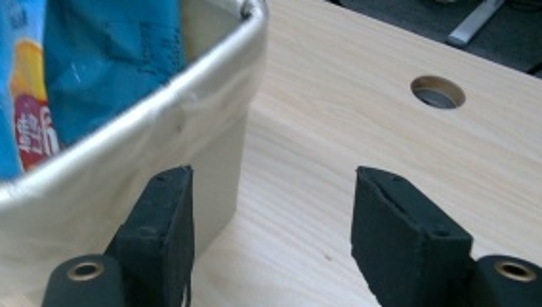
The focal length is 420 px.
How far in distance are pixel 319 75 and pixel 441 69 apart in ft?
0.405

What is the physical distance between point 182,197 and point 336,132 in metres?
0.280

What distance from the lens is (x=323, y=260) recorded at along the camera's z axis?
10.74 inches

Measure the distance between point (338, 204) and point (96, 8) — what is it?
20.4 cm

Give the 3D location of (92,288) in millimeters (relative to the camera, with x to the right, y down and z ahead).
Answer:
(-27, 21, 60)

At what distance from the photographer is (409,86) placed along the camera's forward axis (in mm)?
402

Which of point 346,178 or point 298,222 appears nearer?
point 298,222

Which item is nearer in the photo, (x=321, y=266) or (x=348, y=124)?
(x=321, y=266)

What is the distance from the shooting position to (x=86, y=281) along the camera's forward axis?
62 millimetres

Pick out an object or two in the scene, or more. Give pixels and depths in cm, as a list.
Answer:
- snack bag (83,37): 17.5 cm

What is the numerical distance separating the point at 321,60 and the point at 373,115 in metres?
0.086

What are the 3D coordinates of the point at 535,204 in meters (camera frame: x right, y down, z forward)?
(0.195, 0.039, 0.320)

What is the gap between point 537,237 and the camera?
30.0 cm

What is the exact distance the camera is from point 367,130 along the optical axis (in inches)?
14.05

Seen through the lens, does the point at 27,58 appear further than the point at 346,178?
No

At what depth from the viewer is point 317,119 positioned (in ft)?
1.188

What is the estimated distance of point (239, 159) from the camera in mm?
250

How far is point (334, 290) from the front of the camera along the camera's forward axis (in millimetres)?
259
